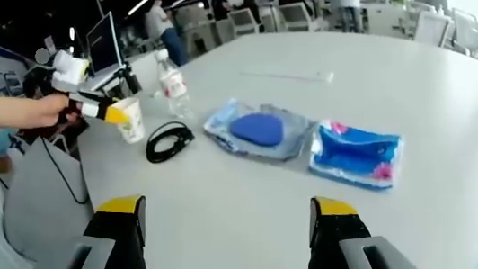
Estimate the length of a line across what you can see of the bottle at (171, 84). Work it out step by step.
Actual size ≈ 5.7 cm
Opposite edges: (161, 88), (183, 80)
Apparent size = √((183 − 161)² + (88 − 80)²) = 23 px
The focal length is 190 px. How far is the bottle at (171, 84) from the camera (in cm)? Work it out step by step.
Distance = focal length × actual size ÷ apparent size = 190 × 5.7 ÷ 23 = 47.1 cm
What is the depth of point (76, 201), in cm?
29.1
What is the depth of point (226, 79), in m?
0.618
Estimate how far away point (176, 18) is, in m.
4.583
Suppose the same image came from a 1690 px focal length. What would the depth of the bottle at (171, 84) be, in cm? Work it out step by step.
Distance = focal length × actual size ÷ apparent size = 1690 × 5.7 ÷ 23 = 418.8 cm
